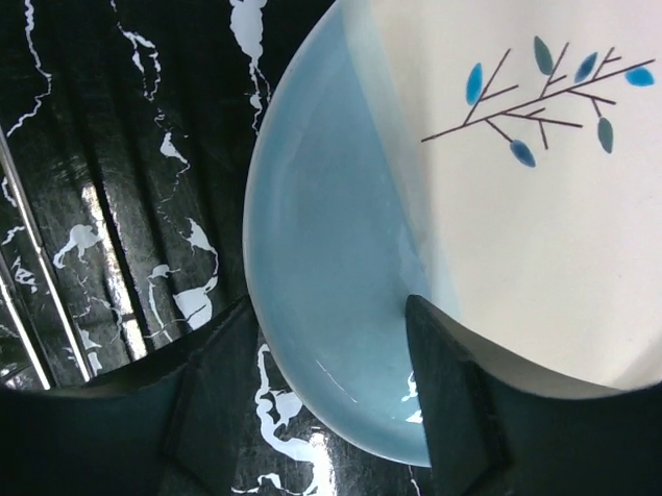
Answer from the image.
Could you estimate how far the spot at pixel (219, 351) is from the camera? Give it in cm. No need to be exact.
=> ~10 cm
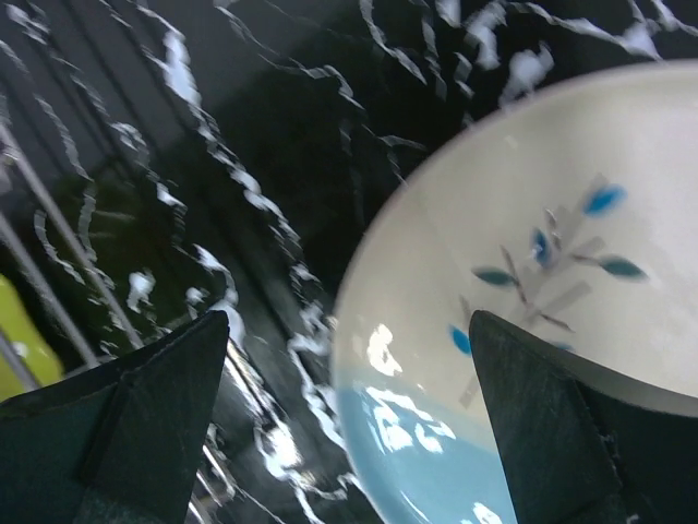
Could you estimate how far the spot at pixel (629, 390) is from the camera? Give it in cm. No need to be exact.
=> ~8 cm
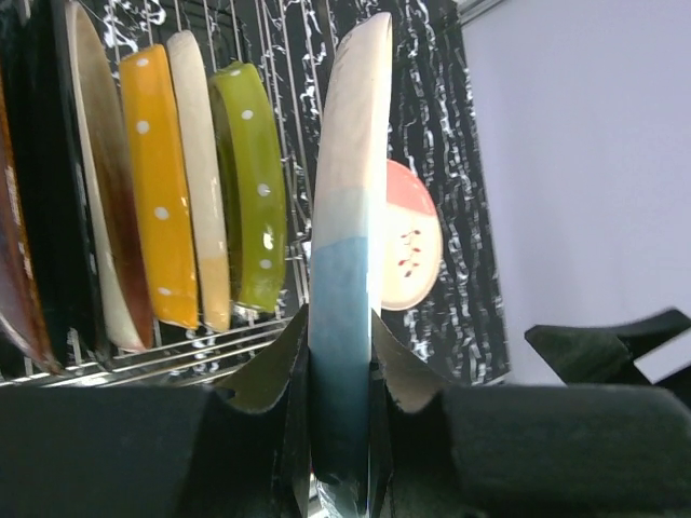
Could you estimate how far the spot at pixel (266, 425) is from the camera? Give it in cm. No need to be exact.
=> ~5 cm
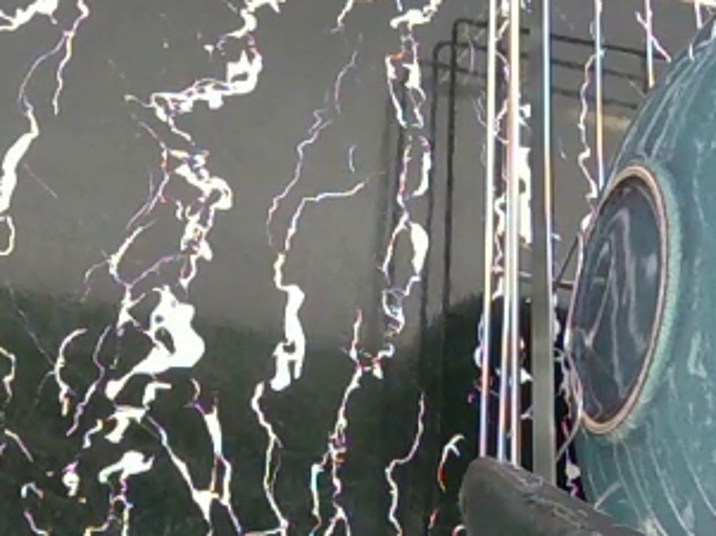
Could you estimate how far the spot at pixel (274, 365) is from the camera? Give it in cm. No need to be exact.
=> ~42 cm
